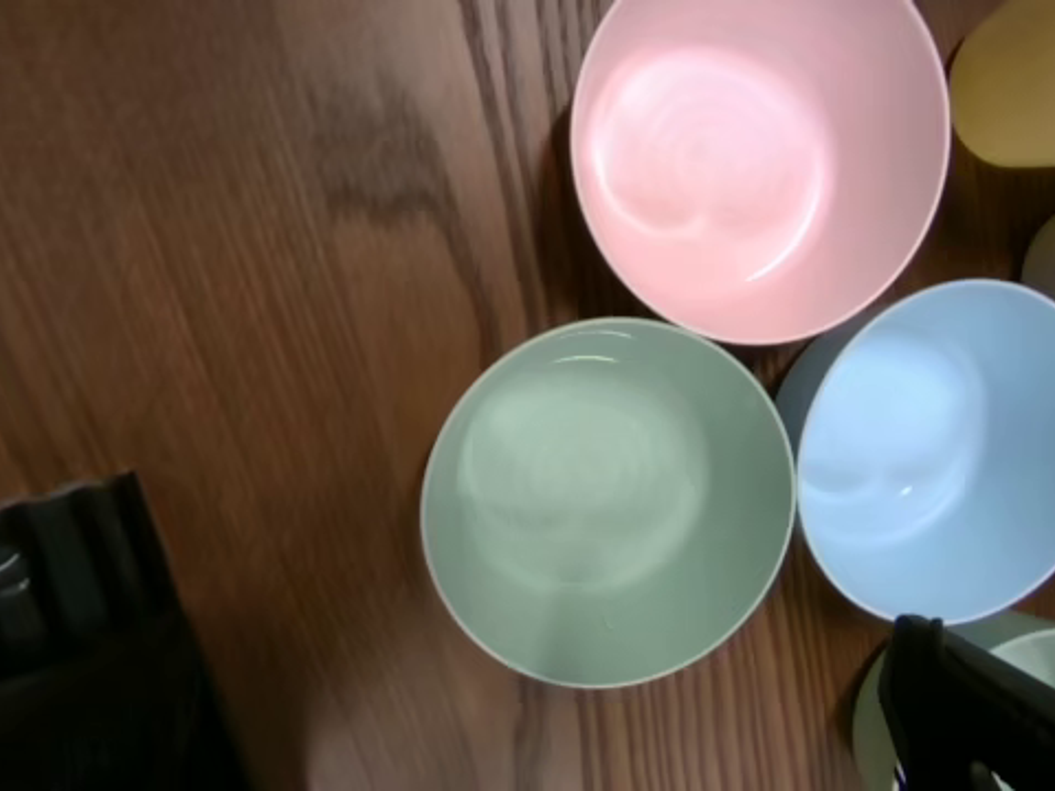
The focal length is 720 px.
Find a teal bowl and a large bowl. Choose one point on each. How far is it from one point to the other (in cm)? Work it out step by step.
Teal bowl: at (609, 502), depth ≈ 26.9 cm
Large bowl: at (759, 106), depth ≈ 25.6 cm
Difference in the image plane ≈ 15.3 cm
Depth difference = 26.9 - 25.6 = 1.3 cm
Total distance = sqrt(difference in the image plane^2 + depth difference^2) = sqrt(15.3^2 + 1.3^2) = 15.4 cm
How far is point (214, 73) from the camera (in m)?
0.227
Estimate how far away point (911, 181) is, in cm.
22.9
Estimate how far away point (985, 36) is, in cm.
24.5
